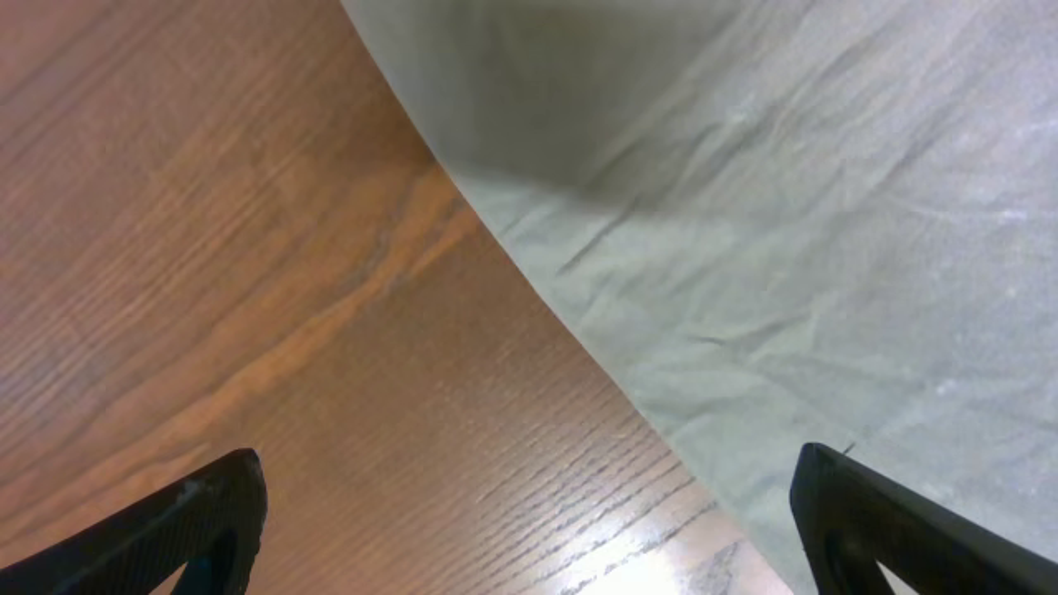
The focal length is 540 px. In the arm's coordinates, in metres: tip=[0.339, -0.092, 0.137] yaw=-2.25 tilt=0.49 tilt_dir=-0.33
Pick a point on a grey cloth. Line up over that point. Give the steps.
Grey cloth: at (754, 172)
Spot straight below the gripper: (585, 382)
Error right in the image ≈ 0.068 m
Error up in the image ≈ 0.087 m
Image right, in the arm's axes = (cos(yaw), sin(yaw)) = (cos(-2.25), sin(-2.25)) = (-0.628, -0.778)
Image up, in the arm's axes = (-sin(yaw), cos(yaw)) = (0.778, -0.628)
Move = error right × image right + error up × image up = 0.068 × (-0.628, -0.778) + 0.087 × (0.778, -0.628) = (0.025, -0.108) m
Goal = tip + move = (0.339, -0.092) + (0.025, -0.108) = (0.364, -0.200) m
Distance to move = √(0.025² + (-0.108)²) = 0.111 m
Lined up already (within 0.02 m)? 0.111 ≥ 0.02, so no
